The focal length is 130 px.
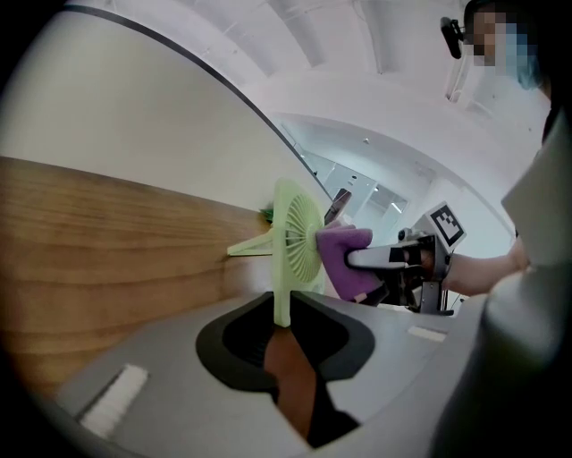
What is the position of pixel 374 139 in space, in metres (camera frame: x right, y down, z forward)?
(1.266, -1.216, 1.467)

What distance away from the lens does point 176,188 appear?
249 millimetres

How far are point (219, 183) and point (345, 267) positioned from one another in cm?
33.9

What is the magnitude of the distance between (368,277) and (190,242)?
0.24 m

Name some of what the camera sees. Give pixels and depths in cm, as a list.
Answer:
- fan (295, 241): 14.6 cm
- cloth (340, 259): 17.2 cm

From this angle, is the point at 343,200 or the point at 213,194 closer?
the point at 213,194

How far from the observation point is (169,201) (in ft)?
0.67

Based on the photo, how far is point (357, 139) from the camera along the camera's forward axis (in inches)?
107.02

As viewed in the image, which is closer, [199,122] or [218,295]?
[218,295]

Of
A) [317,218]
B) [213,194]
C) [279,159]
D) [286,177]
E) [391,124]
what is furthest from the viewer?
[391,124]

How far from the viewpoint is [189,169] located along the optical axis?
9.76 inches

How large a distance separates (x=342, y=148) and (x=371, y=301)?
3990 mm

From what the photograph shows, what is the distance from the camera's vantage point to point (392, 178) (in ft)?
8.50

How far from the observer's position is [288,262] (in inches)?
5.21

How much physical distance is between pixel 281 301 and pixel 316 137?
435.8 centimetres

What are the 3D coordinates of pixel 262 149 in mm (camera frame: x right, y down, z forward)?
(-59, -220, 354)

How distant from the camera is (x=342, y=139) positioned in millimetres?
3022

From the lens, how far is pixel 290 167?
48.3cm
